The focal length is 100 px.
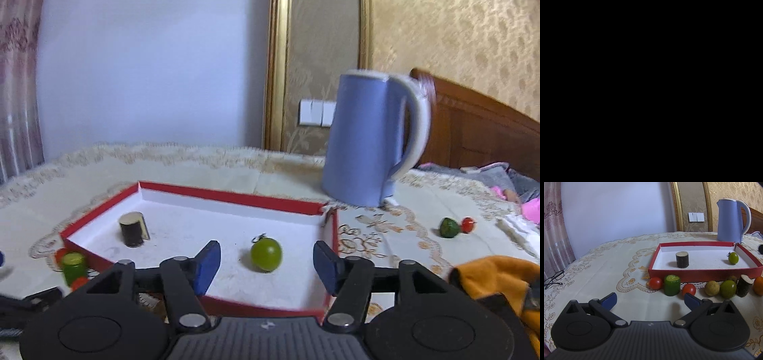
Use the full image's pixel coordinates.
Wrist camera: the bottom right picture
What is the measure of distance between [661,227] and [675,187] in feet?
1.41

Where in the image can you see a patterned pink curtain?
(552, 227)

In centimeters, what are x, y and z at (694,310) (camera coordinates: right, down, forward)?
(3.7, 3.5, 7.5)

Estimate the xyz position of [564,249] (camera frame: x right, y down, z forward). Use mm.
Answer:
(-1022, -223, 877)

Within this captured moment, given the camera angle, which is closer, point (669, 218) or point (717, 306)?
point (717, 306)

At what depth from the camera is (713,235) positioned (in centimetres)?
53.7

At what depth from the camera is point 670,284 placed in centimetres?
18.0

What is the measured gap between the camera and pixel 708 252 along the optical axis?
1.029 ft

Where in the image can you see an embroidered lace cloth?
(605,266)

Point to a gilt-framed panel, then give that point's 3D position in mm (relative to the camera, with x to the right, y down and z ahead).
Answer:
(691, 205), at (385, -593, 766)

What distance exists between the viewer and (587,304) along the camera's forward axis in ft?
0.28

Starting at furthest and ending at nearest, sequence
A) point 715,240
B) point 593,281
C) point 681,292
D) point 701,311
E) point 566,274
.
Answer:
point 715,240
point 566,274
point 593,281
point 681,292
point 701,311

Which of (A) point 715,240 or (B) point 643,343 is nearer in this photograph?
(B) point 643,343

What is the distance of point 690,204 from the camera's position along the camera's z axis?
0.77 m

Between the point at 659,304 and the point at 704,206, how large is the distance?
3.388ft

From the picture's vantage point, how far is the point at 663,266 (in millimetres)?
285

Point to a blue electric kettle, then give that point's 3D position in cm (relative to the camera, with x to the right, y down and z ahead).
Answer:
(731, 220), at (37.8, -22.5, 32.5)

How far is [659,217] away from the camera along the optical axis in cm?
90.1

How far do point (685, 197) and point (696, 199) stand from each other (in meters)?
0.11

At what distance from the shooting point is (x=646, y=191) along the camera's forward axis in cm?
76.9

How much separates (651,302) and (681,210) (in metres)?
0.90
